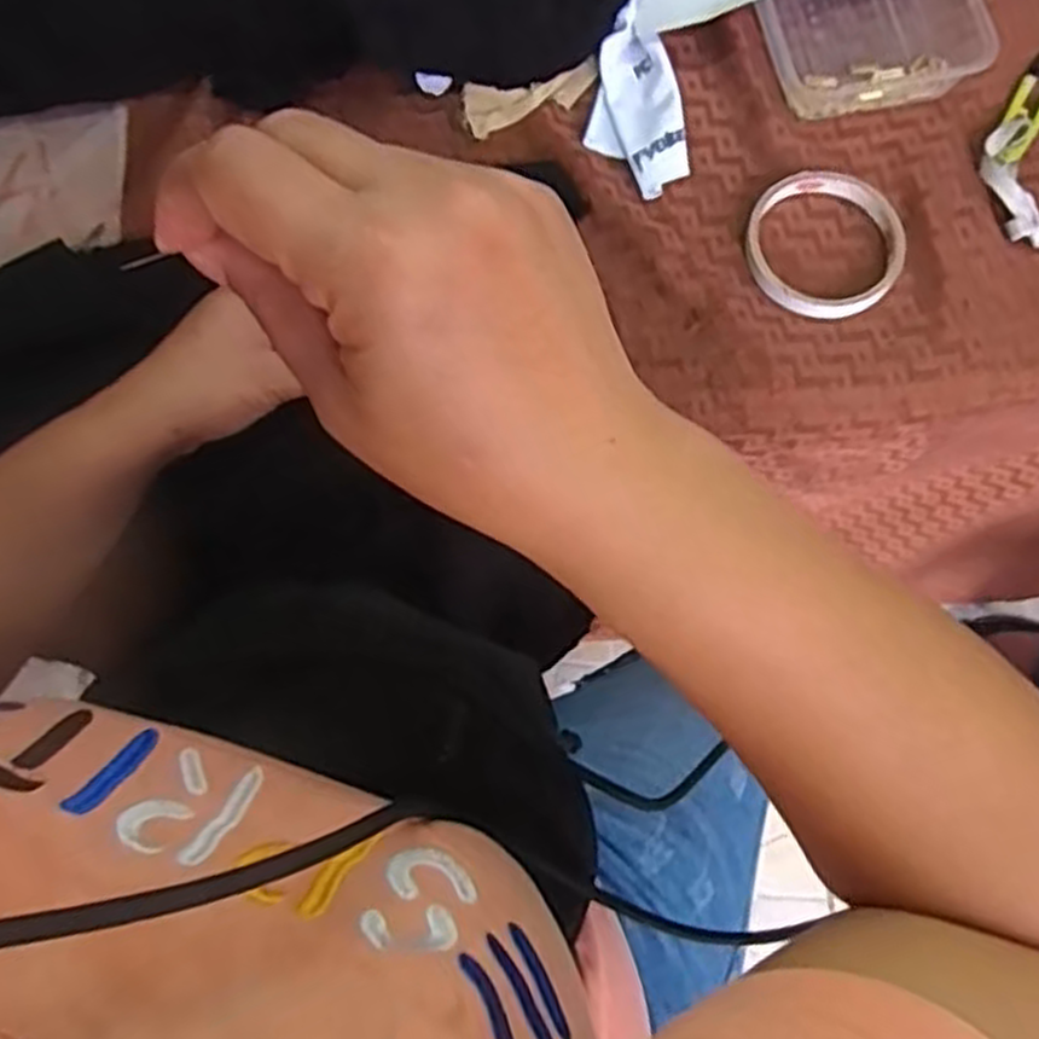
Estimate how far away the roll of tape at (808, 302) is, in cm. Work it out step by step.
Endpoints: (744, 246), (907, 246)
True size ≈ 9.0 cm
Size in the image = 907 - 744 = 163 px
Focal length ≈ 940 px
Distance = focal length × true size / size in the image = 940 × 9.0 / 163 = 51.9 cm
